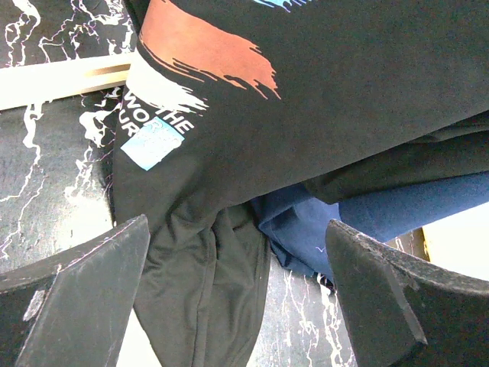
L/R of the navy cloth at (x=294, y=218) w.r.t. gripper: Right.
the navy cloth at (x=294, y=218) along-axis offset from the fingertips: 0.124 meters.
